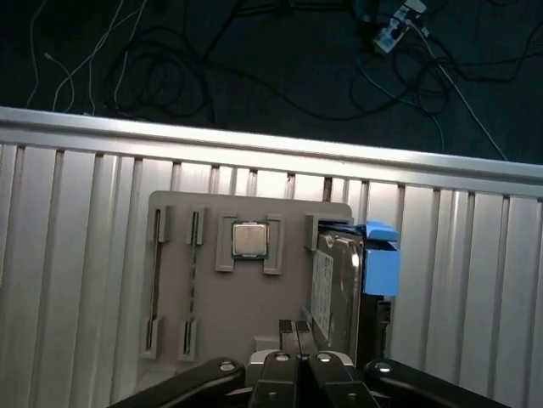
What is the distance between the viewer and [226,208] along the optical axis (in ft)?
1.111

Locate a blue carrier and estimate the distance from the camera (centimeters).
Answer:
[382, 266], 19.4 centimeters

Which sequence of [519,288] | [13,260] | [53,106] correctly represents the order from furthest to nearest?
[53,106], [519,288], [13,260]

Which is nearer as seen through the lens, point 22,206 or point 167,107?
point 22,206

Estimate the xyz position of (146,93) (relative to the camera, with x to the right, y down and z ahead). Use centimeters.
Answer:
(-44.0, -40.1, 117.5)

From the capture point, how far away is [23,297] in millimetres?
334

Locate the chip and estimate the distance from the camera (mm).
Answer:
(248, 240), 329 mm

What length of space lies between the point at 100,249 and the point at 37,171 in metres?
0.102

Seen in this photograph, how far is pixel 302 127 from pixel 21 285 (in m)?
0.998

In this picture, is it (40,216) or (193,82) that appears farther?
(193,82)

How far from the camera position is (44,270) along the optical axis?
1.107ft

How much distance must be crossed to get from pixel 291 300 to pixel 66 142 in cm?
28.2

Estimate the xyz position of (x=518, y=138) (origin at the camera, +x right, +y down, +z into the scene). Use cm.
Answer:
(92.4, -26.1, 123.9)

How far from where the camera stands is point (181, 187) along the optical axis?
347 mm

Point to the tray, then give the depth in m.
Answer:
[212, 297], 0.337 m

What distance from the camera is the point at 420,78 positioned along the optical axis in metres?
1.221

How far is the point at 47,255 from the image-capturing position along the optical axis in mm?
338

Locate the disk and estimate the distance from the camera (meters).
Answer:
[333, 285], 0.240 meters

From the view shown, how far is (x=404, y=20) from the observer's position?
46.81 inches

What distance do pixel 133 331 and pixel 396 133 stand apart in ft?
3.700

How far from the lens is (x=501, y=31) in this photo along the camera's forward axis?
4.057 ft
